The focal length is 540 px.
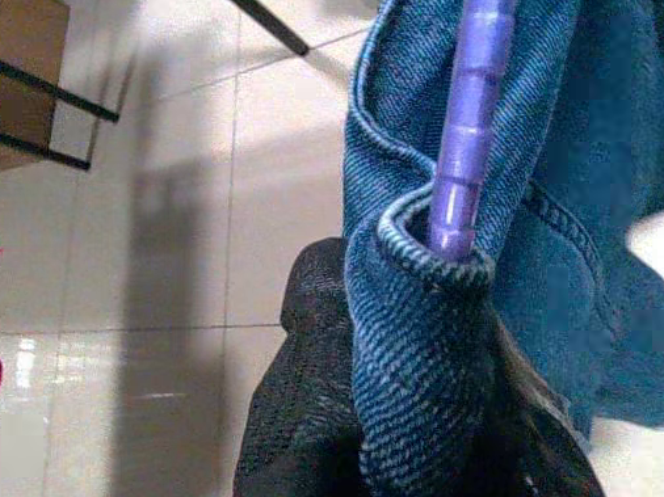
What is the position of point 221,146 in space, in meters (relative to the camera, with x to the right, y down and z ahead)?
(-0.230, -0.212, 1.111)

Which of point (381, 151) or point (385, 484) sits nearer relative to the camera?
point (385, 484)

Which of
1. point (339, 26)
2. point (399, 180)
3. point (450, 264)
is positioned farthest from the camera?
point (339, 26)

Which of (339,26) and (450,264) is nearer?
(450,264)

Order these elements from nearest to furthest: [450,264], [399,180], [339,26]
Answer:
[450,264] → [399,180] → [339,26]

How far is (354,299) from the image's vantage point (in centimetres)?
5.9

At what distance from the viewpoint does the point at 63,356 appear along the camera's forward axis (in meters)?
1.226

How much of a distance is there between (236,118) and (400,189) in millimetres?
1082

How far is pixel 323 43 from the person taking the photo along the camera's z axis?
1.028 metres

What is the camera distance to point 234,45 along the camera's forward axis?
1.146 metres

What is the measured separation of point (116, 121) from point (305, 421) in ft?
4.536

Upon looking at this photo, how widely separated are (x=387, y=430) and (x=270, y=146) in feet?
3.358

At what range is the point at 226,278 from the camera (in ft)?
3.402

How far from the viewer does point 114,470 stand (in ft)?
3.548

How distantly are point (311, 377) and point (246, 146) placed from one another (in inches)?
41.39

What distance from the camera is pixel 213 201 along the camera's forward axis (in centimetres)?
109.2

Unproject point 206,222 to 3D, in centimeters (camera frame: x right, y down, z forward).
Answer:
(-25.4, -5.3, 108.9)

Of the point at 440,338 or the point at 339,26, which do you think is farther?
the point at 339,26

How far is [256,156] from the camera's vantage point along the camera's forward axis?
1058 millimetres

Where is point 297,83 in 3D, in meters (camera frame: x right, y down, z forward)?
(-0.067, -0.322, 1.041)

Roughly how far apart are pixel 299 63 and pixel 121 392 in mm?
765

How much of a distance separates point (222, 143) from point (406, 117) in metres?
1.071

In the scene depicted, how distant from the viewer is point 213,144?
3.682 feet
